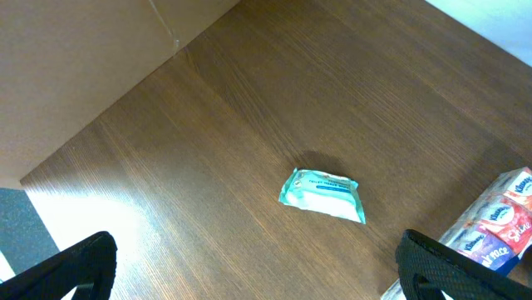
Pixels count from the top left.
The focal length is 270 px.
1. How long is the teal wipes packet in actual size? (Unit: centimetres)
Probably 11.5 cm.
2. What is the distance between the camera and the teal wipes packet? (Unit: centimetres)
Around 38.8 cm.
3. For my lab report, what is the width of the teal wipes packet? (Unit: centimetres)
Somewhere near 6.0 cm.
